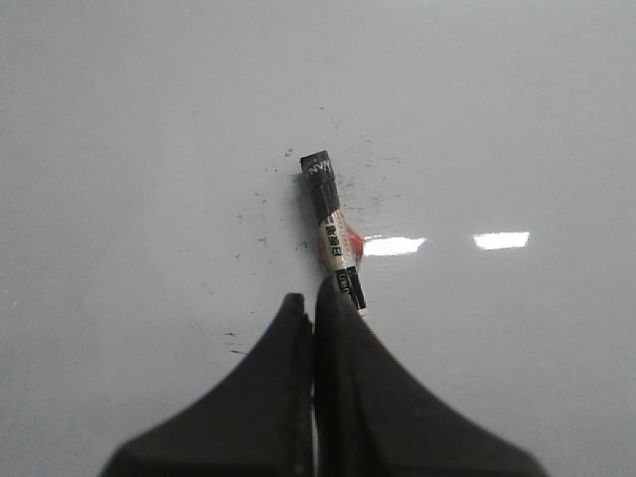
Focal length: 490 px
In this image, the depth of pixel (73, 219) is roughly 35.6 cm.
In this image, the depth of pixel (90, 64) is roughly 37.0 cm.
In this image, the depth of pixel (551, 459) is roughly 32.7 cm.
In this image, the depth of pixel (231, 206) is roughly 35.4 cm.
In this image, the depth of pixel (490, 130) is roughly 35.6 cm.
